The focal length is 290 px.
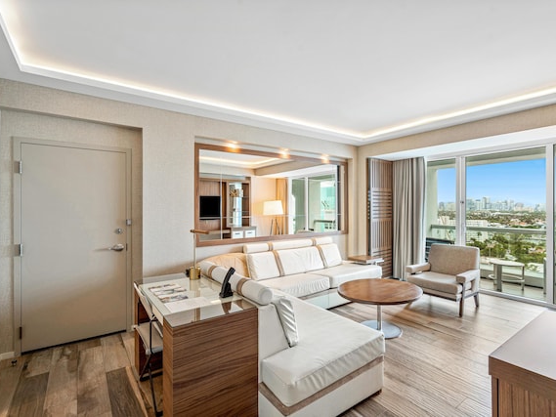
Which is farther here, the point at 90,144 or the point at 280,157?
the point at 280,157

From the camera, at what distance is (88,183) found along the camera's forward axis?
10.1 ft

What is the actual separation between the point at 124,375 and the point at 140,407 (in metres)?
0.50

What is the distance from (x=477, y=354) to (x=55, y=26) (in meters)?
4.29

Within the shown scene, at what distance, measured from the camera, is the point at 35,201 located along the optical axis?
2.85 meters

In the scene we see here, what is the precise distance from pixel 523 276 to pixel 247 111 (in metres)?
4.58

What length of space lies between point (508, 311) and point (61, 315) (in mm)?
5207

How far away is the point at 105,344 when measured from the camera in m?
2.99

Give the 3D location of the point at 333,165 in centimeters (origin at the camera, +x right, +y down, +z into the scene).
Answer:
(101, -77, 517)

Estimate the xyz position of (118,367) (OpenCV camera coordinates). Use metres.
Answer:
(-1.35, 1.36, 2.54)

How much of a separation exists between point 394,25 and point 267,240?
3.09 meters

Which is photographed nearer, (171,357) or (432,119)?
(171,357)

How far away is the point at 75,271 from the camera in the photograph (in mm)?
3018

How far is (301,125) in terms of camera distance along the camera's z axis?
13.9 ft

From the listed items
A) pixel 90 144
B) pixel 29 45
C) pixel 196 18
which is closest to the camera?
pixel 196 18

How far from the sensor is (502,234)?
14.1 ft

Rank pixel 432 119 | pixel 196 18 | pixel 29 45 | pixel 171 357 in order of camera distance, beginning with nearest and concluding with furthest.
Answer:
pixel 171 357 → pixel 196 18 → pixel 29 45 → pixel 432 119

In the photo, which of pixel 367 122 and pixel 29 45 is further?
pixel 367 122

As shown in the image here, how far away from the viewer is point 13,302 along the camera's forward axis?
2755 millimetres

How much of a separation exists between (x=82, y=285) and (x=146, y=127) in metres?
1.77

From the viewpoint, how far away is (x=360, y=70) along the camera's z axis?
261 centimetres

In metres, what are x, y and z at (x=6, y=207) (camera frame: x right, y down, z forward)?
(-2.44, -0.01, 2.72)

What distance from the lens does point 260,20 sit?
1.93 m
